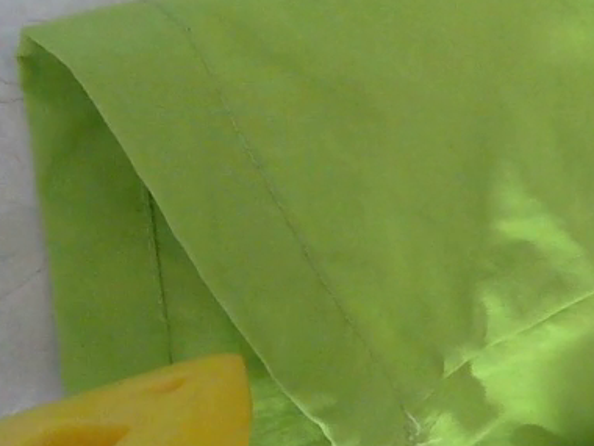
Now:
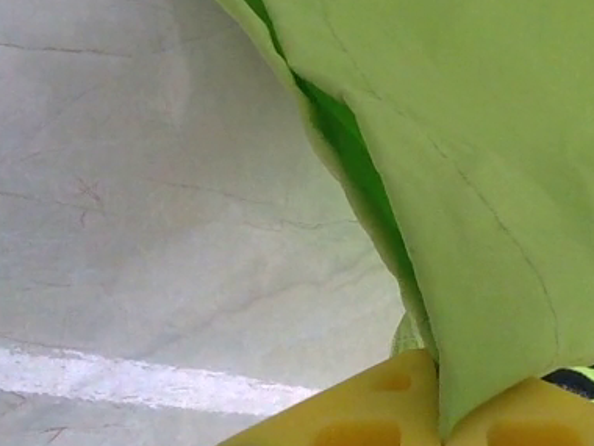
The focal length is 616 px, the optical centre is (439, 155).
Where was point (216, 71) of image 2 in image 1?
[31, 343]
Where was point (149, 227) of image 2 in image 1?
out of view
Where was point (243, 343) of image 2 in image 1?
out of view
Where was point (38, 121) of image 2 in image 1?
out of view
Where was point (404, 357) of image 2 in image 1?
on the gripper
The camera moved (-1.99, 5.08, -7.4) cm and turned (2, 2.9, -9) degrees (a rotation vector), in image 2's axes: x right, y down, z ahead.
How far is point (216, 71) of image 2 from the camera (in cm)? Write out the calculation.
In image 1: (31, 343)
Lens distortion: small
With the camera's turn undone = (31, 343) rotated by (-2, -2.9, 9) degrees = (-47, 302)
Shift in x = -47 - 216 = -263 px
Pixels from centre = -47 - 439 = -486 px
Depth = (focal length * move right - pixels from centre * move ahead) / shift = (616 * (-1.99) - (-486) * (-7.4)) / (-263) = (-1225.84 - 3596.4) / (-263) = -4822.24 / (-263) = 18.3 cm
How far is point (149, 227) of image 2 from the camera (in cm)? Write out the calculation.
In image 1: out of view, so can't triangulate
Depth ~ 17.8 cm
